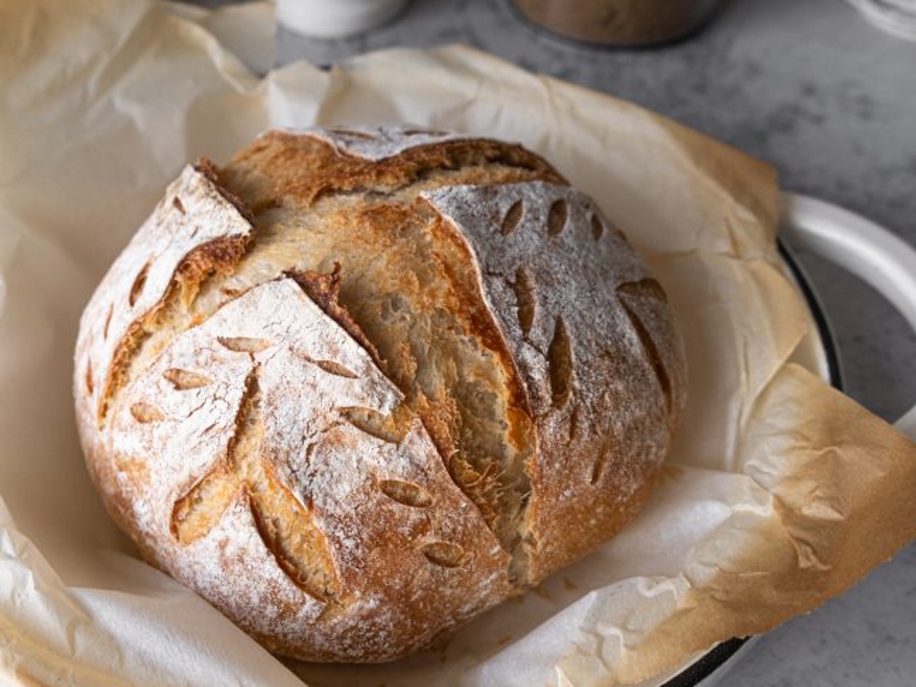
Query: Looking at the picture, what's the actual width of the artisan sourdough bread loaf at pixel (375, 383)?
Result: 20.4 cm.
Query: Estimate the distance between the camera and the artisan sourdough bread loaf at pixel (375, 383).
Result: 48.5 cm.
